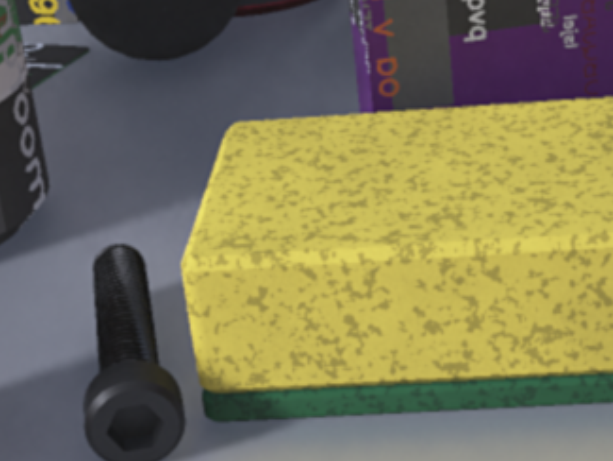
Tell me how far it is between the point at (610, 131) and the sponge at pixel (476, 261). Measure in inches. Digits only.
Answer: 2
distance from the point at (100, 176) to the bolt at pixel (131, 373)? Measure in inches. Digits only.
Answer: 6
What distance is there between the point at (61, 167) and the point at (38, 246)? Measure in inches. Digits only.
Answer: 2
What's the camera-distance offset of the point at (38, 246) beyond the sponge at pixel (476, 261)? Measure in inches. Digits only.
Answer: 4
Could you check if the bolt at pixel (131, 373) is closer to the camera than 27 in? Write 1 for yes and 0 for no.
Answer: 1
